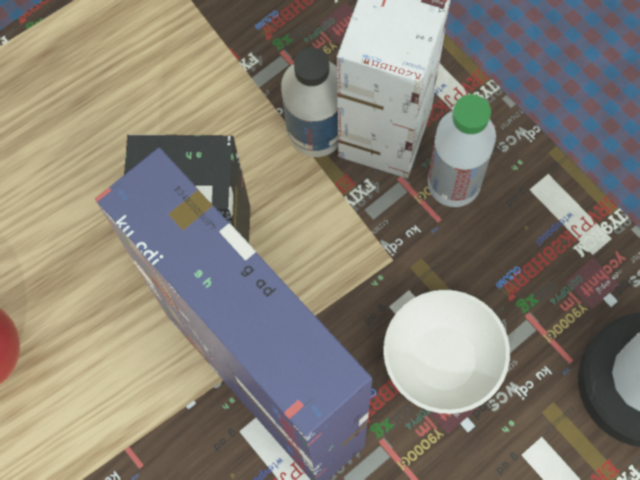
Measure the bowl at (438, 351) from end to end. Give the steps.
Real size ≈ 10.8 cm
Endpoints: (384, 351), (509, 351)
Apparent size = 509 − 384 = 125 px
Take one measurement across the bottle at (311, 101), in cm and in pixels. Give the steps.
Real size ≈ 4.8 cm
Endpoints: (283, 103), (337, 101)
Apparent size = √((337 − 283)² + (103 − 101)²) = 54 px
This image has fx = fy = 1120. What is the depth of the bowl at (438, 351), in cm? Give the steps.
Depth = focal length × real size ÷ apparent size = 1120 × 10.8 ÷ 125 = 96.8 cm
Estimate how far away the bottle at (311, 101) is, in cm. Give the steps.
Depth = focal length × real size ÷ apparent size = 1120 × 4.8 ÷ 54 = 99.6 cm
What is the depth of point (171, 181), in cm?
72.5
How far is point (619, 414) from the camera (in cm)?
94.6
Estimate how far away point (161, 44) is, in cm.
110.4
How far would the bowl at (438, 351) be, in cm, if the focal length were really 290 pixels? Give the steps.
Depth = focal length × real size ÷ apparent size = 290 × 10.8 ÷ 125 = 25.1 cm
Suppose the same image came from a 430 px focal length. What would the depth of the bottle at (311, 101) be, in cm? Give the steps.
Depth = focal length × real size ÷ apparent size = 430 × 4.8 ÷ 54 = 38.2 cm
